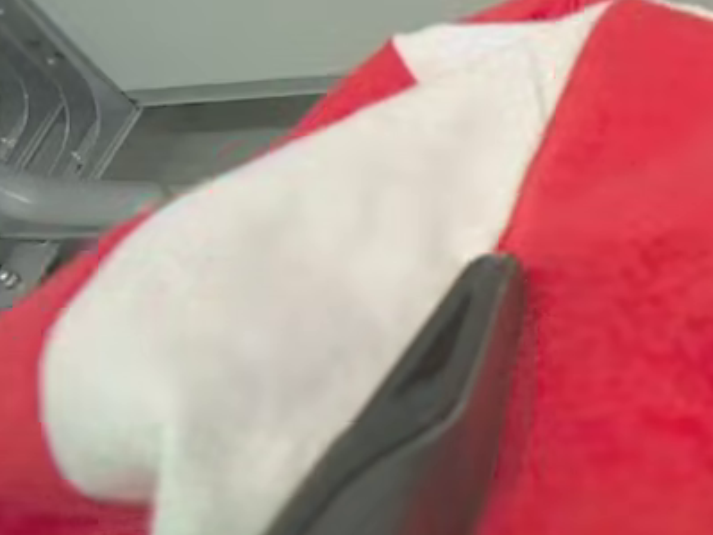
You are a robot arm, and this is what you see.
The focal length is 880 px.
Prompt: Tell me the distance from the camera to the point at (249, 61). I need it in millimetres.
Response: 754

Prompt: How far does the point at (594, 102) lie from the point of view of this shot? I need it in millimetres.
Response: 127

Prompt: I need the depth offset of the point at (186, 34) relative to the point at (533, 106), please. I need it in millimetres.
Response: 619

Prompt: Estimate the camera's range to the point at (470, 194). I need it in millimetres.
Response: 131

Prompt: Determine whether the point at (50, 163) is located at a distance greater than 400 mm from the camera.
Response: Yep.

Prompt: how far between the point at (533, 106) and the point at (50, 163)
I need it in millimetres.
Response: 766

